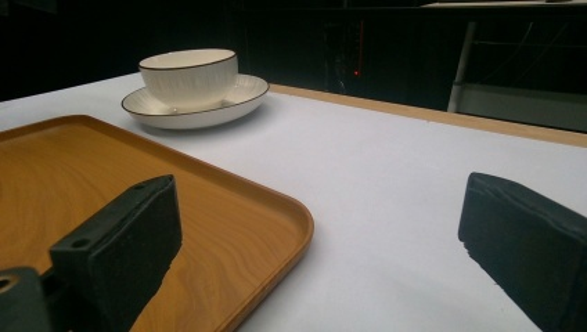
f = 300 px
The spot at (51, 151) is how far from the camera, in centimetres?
30.7 centimetres
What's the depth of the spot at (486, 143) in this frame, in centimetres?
29.4 centimetres
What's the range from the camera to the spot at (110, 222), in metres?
0.063 metres
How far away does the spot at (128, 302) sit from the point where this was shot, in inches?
2.5 inches
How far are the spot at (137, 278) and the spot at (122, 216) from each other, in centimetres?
1.5 centimetres
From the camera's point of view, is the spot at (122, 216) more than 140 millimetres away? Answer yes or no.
no
